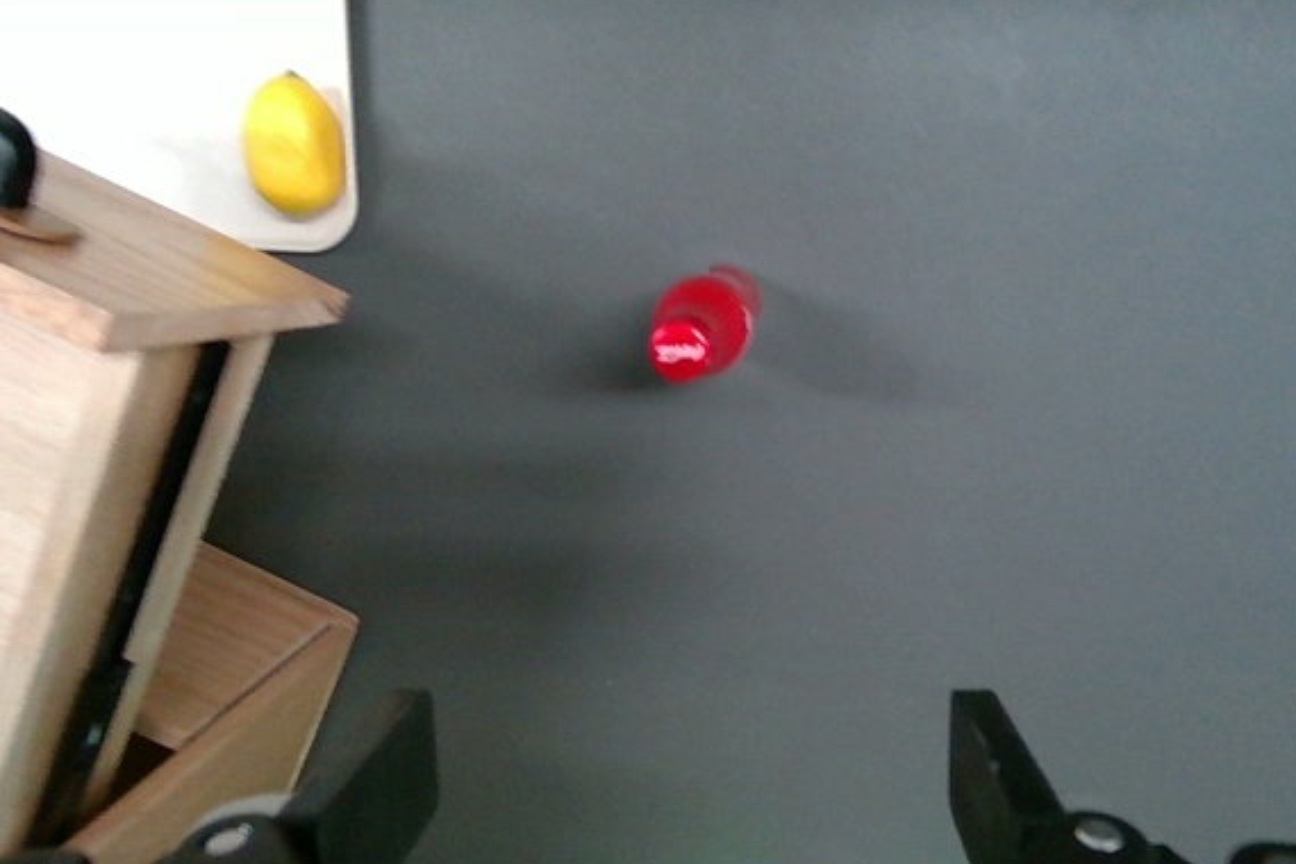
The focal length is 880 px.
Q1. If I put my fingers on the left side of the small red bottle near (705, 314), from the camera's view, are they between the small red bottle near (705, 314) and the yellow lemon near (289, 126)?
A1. yes

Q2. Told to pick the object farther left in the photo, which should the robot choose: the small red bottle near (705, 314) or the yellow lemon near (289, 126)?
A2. the yellow lemon

